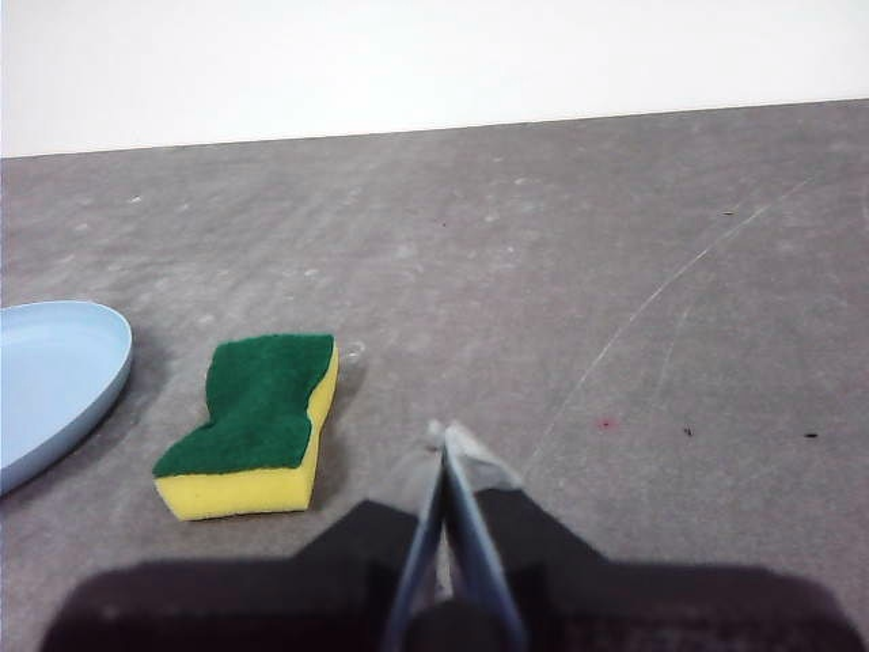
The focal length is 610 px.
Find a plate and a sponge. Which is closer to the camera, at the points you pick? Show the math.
Plate: at (64, 349), depth ≈ 41.2 cm
Sponge: at (246, 462), depth ≈ 27.0 cm
Depths: 27.0 < 41.2
Closer: sponge
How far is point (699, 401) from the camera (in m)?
0.31
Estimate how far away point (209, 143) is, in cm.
85.7
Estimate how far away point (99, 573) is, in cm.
26.5
